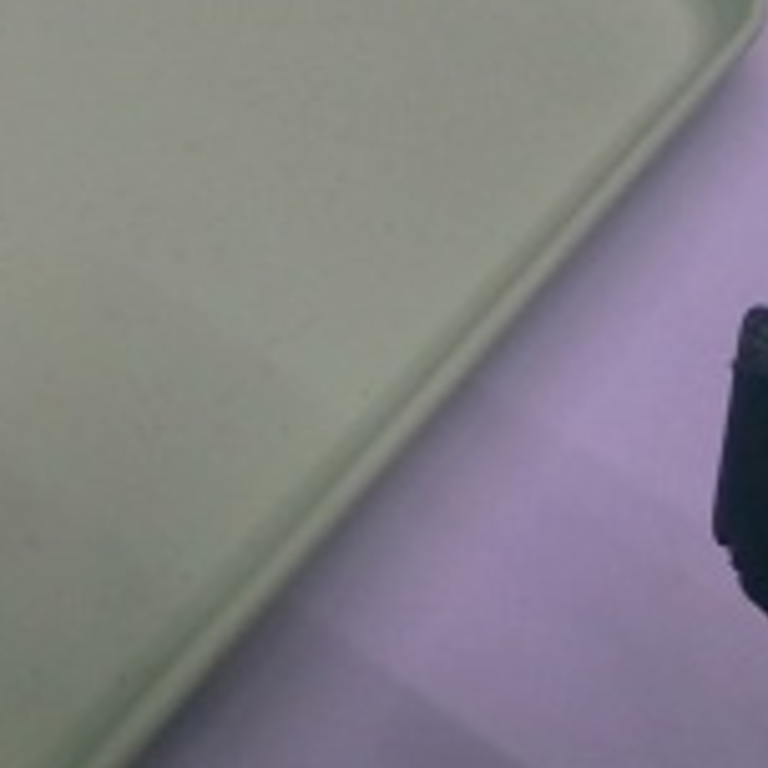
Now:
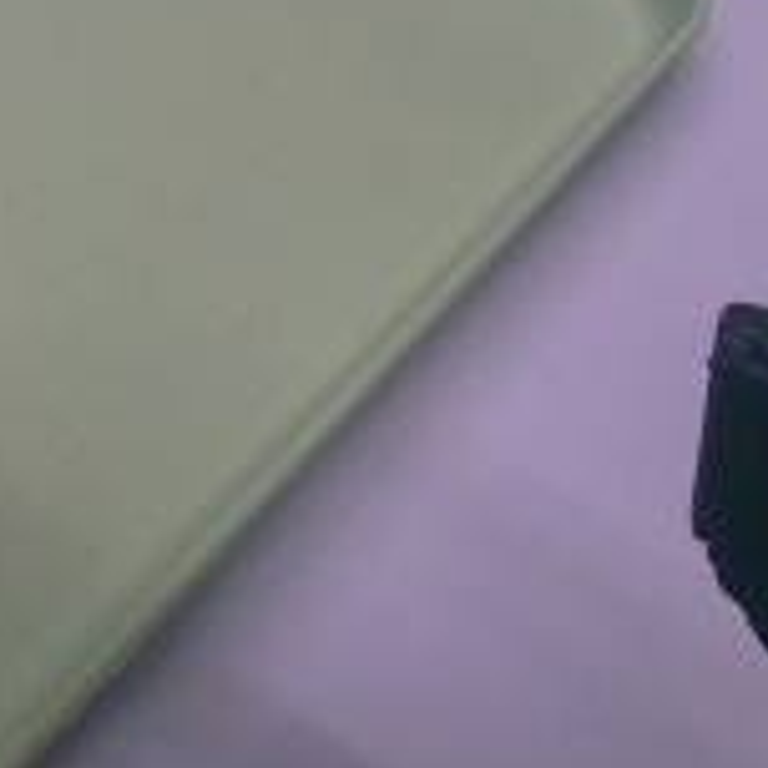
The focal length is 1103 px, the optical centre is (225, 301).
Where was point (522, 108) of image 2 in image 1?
[562, 121]
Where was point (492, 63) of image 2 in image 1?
[529, 68]
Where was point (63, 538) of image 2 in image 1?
[33, 639]
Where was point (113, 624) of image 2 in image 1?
[87, 746]
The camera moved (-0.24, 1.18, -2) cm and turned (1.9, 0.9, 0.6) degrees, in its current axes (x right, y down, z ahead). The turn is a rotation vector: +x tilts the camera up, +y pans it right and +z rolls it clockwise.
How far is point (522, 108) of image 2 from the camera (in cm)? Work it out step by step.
In image 1: (562, 121)
Lens distortion: small
Without the rotation = (562, 121) rotated by (-1.9, -0.9, -0.6) degrees = (540, 156)
Disparity in y = 156 - 108 = 48 px
Pixels from centre = 156 - 301 = -145 px
Depth = (focal length * move down - pixels from centre * move ahead) / disparity = (1103 * 1.18 - (-145) * (-2)) / 48 = (1301.54 - 290) / 48 = 1011.54 / 48 = 21.1 cm
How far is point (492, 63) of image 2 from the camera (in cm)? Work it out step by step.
In image 1: (529, 68)
Lens distortion: small
Without the rotation = (529, 68) rotated by (-1.9, -0.9, -0.6) degrees = (506, 104)
Disparity in y = 104 - 63 = 41 px
Pixels from centre = 104 - 301 = -197 px
Depth = (focal length * move down - pixels from centre * move ahead) / disparity = (1103 * 1.18 - (-197) * (-2)) / 41 = (1301.54 - 394) / 41 = 907.54 / 41 = 22.1 cm
